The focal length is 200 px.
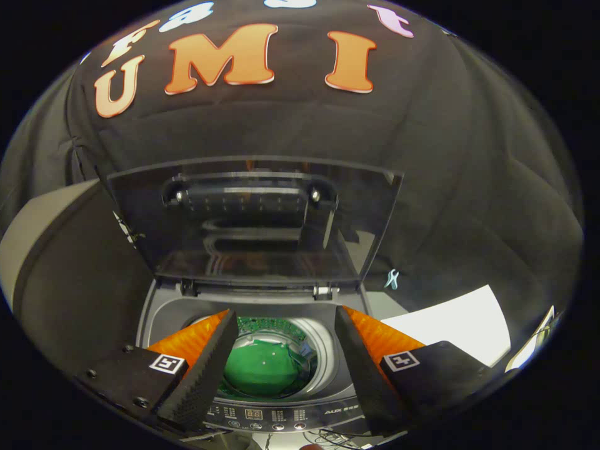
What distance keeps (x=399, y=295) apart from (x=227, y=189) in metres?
1.25

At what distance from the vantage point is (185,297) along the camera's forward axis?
0.30 metres

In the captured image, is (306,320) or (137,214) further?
(306,320)

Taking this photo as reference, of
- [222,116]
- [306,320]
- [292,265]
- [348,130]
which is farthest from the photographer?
[348,130]

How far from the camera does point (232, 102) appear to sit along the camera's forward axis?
1.739 ft

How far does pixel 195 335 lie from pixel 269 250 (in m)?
0.20

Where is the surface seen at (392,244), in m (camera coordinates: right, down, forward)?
(0.475, 0.111, 0.974)

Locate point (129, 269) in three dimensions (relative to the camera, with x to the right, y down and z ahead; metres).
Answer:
(-0.315, 0.090, 0.274)

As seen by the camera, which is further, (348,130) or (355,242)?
(348,130)

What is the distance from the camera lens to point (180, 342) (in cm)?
8.3

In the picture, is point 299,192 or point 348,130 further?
point 348,130

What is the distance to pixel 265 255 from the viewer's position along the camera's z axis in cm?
29.1

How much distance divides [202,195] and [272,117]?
522mm

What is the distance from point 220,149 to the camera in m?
0.65

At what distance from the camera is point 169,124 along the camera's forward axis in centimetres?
54.2

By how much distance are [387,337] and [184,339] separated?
12.1 cm

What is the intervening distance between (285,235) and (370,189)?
12.9 centimetres

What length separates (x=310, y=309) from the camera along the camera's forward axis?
1.104 feet

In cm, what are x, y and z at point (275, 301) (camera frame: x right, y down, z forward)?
(-4.0, 14.9, 32.4)

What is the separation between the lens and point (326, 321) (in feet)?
1.16

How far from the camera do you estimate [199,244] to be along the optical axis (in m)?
0.27

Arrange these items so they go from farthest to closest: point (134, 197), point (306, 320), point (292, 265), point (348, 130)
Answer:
1. point (348, 130)
2. point (306, 320)
3. point (292, 265)
4. point (134, 197)

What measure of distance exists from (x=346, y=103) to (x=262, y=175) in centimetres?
57.5
